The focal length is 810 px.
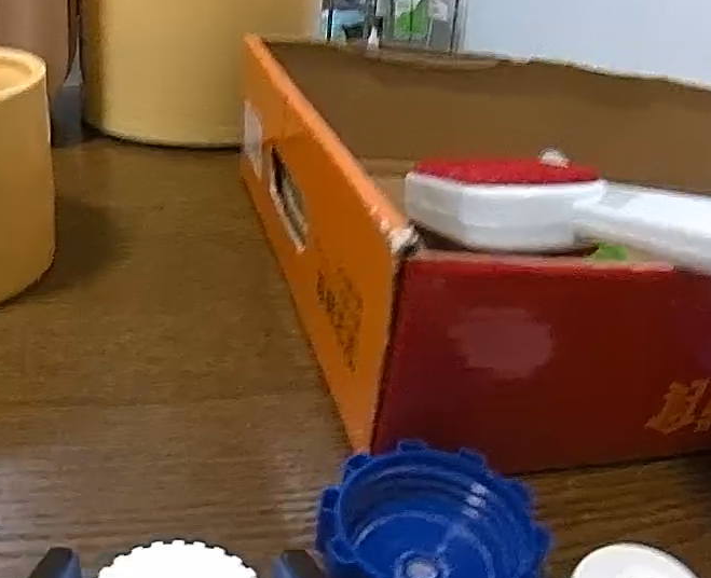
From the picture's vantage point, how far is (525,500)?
0.19 m

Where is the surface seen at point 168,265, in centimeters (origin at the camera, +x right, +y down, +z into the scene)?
(-7.3, -1.0, 31.1)

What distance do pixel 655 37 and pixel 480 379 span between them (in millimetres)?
1291

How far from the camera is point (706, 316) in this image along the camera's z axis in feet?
0.69

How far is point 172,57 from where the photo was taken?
1.327 feet

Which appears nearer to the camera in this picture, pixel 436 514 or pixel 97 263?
pixel 436 514

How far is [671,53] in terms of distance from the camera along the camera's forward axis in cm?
126.2

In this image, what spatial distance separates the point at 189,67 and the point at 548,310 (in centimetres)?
27.9

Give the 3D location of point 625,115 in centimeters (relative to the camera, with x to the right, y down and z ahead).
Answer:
(15.8, -10.0, 44.2)

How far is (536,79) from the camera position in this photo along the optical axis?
417 millimetres

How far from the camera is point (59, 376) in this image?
9.45 inches

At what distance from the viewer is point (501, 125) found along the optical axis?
1.387 feet

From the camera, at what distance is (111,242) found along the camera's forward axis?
1.058 ft

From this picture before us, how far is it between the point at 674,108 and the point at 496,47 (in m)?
1.50

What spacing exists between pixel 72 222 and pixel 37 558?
191mm

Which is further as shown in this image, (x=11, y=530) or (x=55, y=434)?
(x=55, y=434)

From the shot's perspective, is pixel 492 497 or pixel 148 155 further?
pixel 148 155
